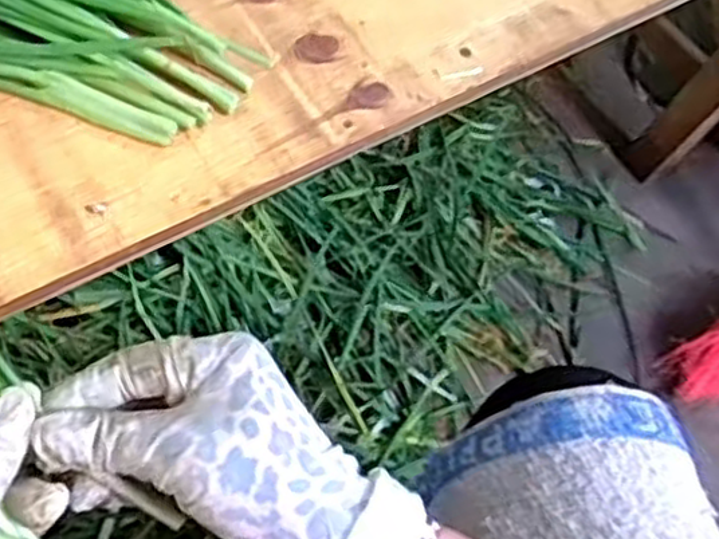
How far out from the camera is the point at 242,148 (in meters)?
0.45

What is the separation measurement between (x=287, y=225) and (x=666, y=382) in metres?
0.50

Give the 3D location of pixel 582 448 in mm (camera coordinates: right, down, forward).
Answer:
(132, 108, 613)

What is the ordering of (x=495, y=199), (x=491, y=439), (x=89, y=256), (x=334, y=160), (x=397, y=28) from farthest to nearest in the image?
(x=495, y=199) → (x=491, y=439) → (x=397, y=28) → (x=334, y=160) → (x=89, y=256)

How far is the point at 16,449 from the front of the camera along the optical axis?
316 millimetres

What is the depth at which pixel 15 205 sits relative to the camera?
0.40 meters

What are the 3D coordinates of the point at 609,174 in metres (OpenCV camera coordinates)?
(0.345, -0.141, 1.371)

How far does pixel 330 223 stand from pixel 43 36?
706 millimetres

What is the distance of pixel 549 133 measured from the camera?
137.4 centimetres

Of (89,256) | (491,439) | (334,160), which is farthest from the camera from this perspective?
(491,439)

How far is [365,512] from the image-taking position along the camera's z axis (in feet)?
1.09

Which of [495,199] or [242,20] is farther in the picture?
[495,199]

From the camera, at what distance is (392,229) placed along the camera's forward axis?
45.26 inches

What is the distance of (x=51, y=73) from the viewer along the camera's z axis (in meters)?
0.42

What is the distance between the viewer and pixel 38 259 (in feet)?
1.28

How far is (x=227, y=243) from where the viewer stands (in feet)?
3.39

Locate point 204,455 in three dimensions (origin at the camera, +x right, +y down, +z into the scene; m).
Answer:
(-0.056, 0.065, 0.319)

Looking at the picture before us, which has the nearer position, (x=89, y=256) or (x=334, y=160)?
(x=89, y=256)

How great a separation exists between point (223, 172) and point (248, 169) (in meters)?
0.01

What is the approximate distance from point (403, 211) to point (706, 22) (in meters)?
0.48

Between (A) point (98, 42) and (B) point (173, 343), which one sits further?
(A) point (98, 42)

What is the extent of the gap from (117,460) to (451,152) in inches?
35.53

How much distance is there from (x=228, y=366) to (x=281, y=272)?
0.73 meters
